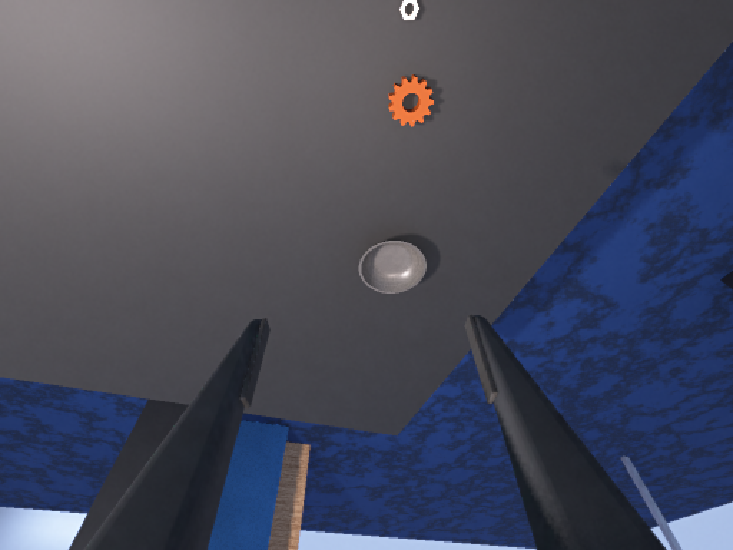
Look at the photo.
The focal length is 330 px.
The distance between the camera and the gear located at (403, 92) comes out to 296 mm.
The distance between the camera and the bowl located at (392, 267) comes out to 433 mm.
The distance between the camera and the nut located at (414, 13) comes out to 265 mm.
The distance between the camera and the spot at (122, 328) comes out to 511 mm.
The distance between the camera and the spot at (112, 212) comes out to 383 mm.
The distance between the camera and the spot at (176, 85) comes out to 302 mm.
